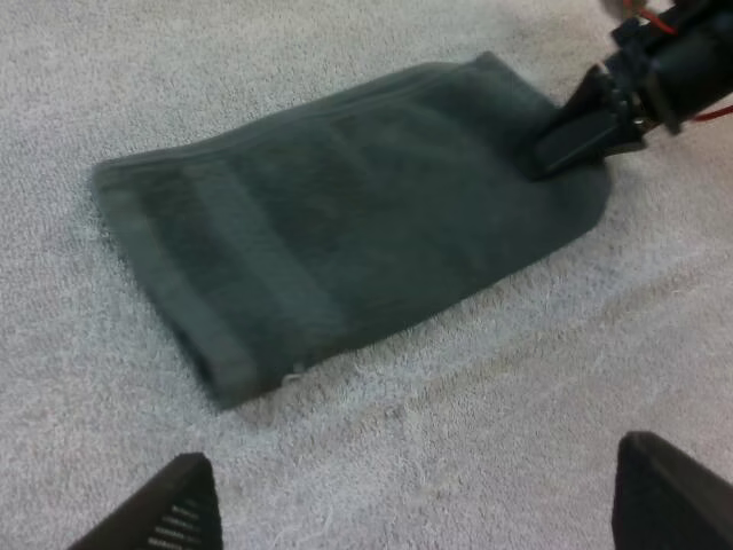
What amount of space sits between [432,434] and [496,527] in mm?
48

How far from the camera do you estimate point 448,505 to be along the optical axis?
30.3cm

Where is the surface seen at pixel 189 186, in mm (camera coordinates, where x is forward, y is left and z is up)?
(327, 90, 47)

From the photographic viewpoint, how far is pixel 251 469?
0.920ft

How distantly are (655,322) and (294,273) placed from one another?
0.21 meters

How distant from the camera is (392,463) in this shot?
30.3 cm

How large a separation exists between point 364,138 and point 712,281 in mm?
232

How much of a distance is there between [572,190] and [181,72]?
22.8cm

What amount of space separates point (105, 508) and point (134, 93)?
7.77 inches

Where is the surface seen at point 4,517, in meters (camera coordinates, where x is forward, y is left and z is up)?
(0.243, 0.131, -0.080)

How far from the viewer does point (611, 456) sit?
1.122ft

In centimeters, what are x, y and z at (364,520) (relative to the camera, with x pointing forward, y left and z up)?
(28.7, 0.7, -9.6)

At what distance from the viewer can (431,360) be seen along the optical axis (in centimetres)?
33.4

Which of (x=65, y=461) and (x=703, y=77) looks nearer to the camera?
(x=65, y=461)

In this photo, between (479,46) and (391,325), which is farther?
(479,46)

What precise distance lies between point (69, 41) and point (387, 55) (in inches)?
6.94

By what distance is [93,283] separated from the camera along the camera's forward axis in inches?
11.52

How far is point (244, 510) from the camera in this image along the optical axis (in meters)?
0.27

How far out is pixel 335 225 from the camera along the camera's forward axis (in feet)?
1.13

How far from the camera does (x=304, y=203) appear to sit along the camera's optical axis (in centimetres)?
34.4

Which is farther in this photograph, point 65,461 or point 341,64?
point 341,64
